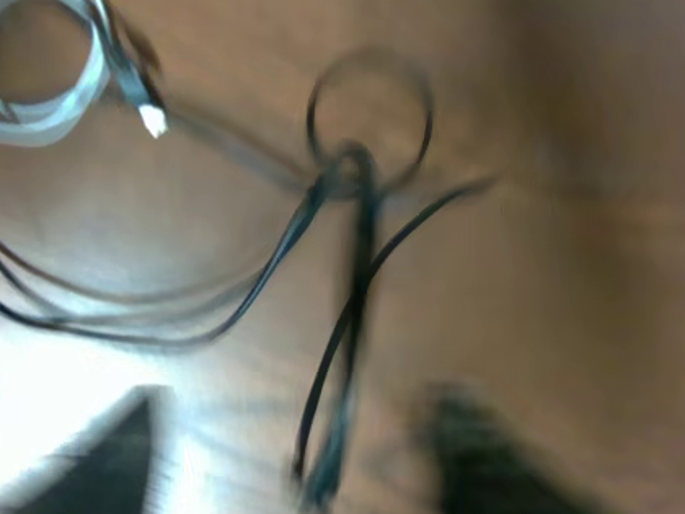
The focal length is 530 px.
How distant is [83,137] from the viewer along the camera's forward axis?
1.140 feet

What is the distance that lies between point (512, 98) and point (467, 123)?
3.9 cm

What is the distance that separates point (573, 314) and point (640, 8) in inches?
9.20

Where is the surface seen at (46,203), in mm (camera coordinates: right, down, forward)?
(-205, -37, 345)

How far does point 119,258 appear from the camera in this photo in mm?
357

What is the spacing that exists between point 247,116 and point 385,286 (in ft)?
0.516

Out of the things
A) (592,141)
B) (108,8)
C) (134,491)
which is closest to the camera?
(134,491)

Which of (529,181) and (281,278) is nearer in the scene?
(281,278)

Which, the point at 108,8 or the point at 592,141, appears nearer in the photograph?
the point at 108,8

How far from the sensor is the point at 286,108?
0.372 meters

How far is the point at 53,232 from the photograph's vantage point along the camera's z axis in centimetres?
34.7

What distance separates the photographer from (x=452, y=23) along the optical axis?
0.390 metres

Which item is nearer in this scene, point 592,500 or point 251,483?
point 251,483

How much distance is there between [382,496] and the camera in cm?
40.1

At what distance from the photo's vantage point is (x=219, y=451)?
37.7cm

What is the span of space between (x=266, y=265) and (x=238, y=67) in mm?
141

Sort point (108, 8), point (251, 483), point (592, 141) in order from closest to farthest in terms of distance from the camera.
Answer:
point (108, 8) < point (251, 483) < point (592, 141)

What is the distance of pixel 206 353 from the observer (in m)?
0.371

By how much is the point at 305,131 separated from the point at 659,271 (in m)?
0.290

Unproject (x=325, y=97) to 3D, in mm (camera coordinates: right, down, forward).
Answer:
(-13, -114, 376)

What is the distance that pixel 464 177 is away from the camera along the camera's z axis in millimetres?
398

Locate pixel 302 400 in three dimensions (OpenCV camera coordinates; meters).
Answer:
(-0.030, 0.104, 0.386)

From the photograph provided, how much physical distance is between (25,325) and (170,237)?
0.389 ft
